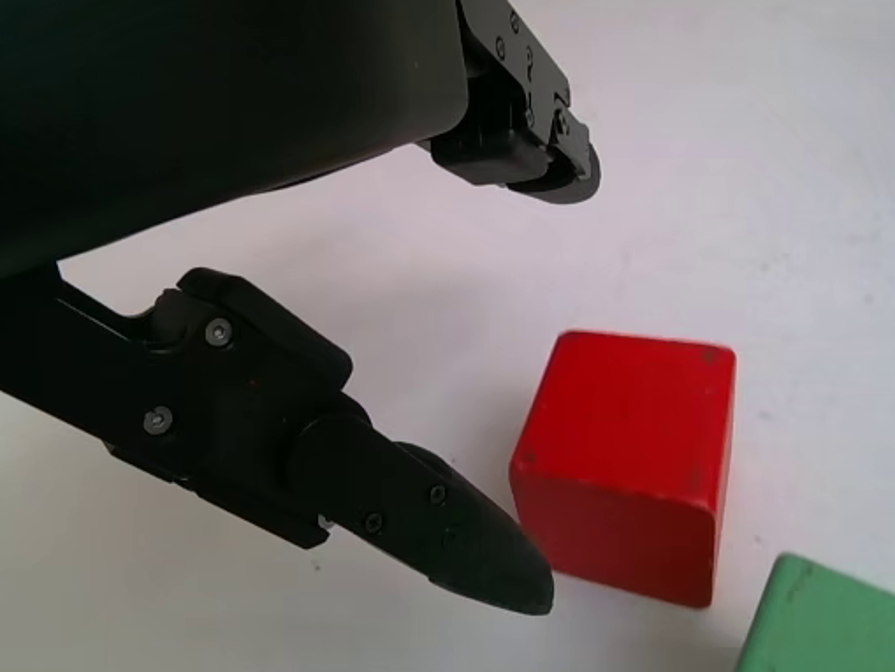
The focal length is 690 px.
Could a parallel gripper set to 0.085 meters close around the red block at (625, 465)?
yes

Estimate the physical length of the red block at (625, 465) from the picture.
~0.070 meters

